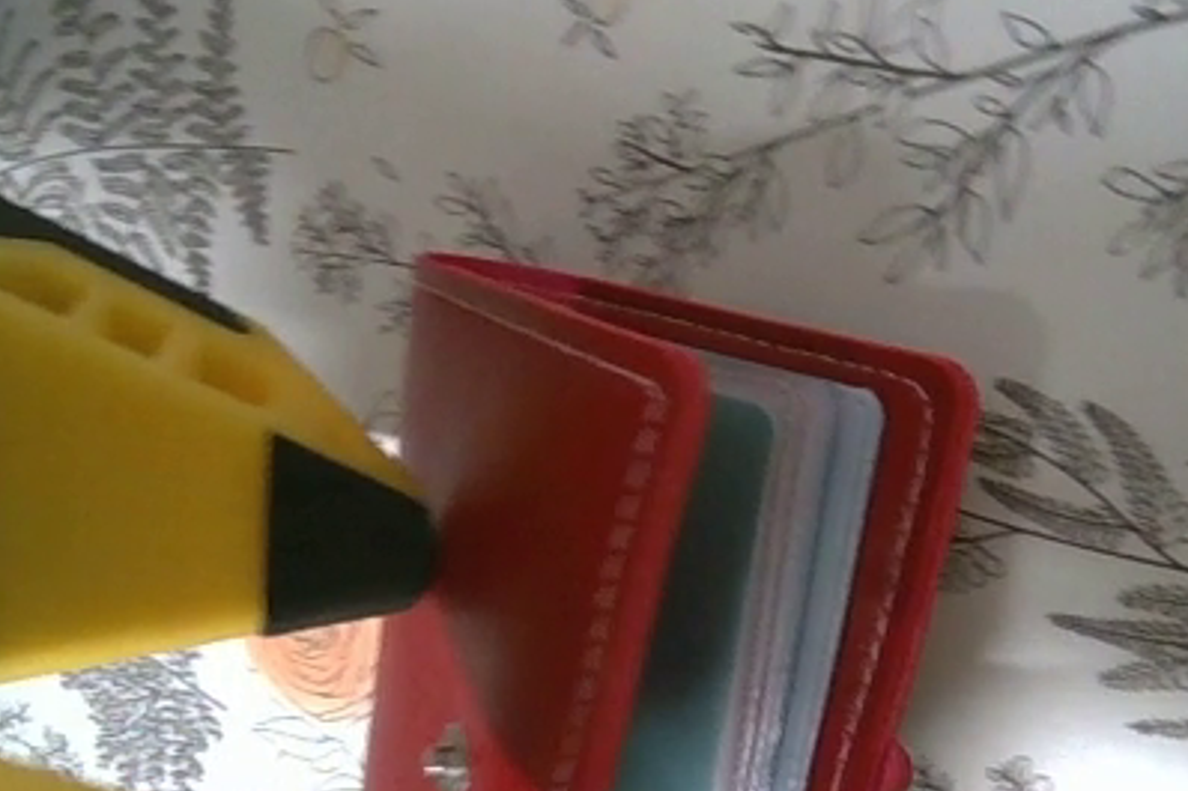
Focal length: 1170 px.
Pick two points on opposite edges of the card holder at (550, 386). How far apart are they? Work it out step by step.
Real span ≈ 6.0 cm
Opposite edges: (410, 612), (915, 665)
Span in the image = √((915 - 410)² + (665 - 612)²) = 508 px
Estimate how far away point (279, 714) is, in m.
0.213
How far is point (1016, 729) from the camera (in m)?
0.132
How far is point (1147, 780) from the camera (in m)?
0.124
